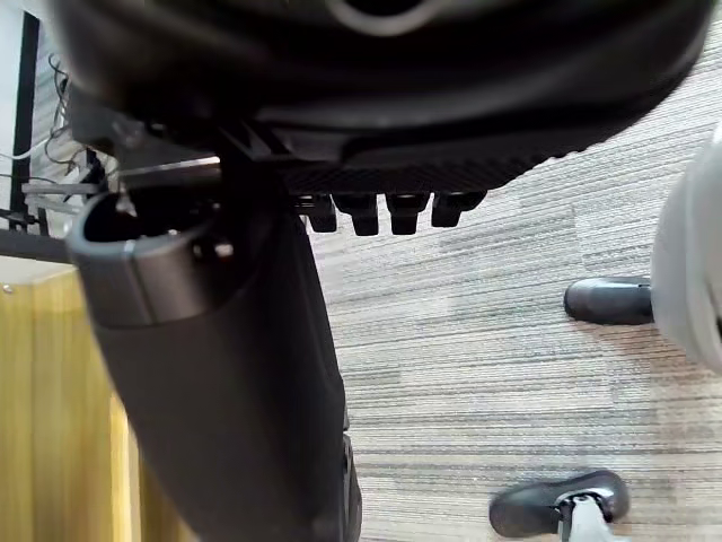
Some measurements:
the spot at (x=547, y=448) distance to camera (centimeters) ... 49
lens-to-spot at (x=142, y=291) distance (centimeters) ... 4
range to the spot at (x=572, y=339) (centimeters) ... 50
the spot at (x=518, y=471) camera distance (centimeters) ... 51
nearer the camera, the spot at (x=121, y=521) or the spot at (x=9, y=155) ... spot at (x=121, y=521)
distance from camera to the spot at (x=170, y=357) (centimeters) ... 5
